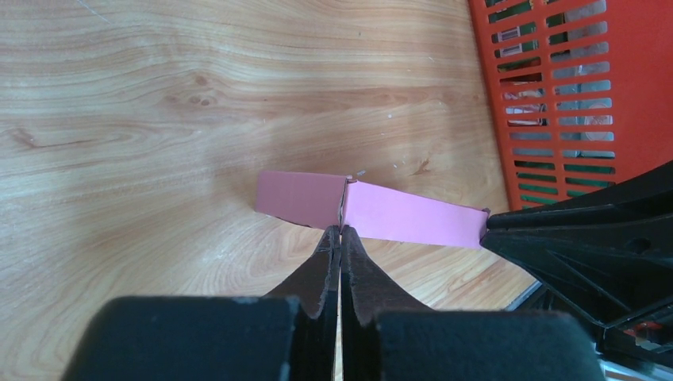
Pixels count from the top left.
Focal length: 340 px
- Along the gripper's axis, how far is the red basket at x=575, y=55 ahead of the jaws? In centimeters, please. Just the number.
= 18.7
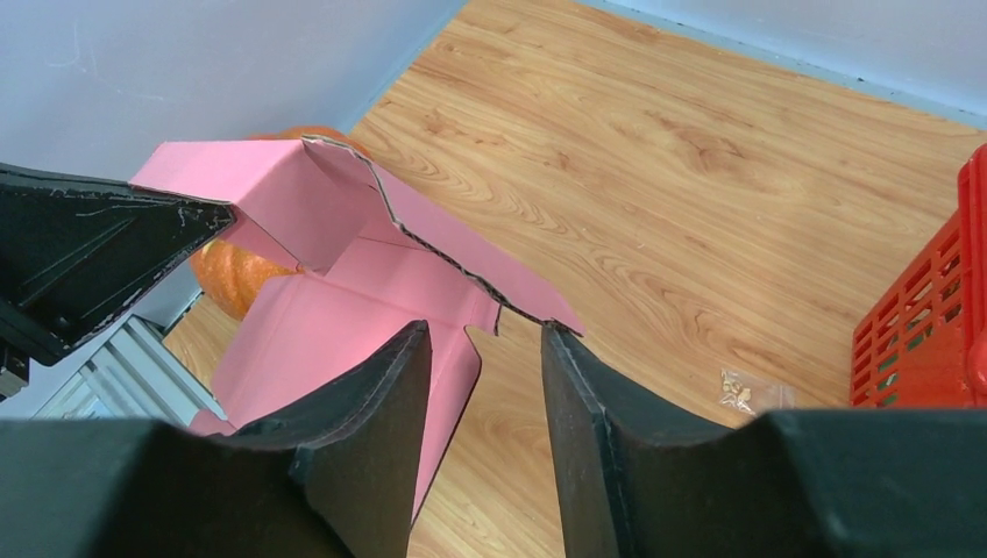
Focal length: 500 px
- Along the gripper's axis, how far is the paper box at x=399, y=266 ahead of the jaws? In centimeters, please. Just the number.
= 5.1
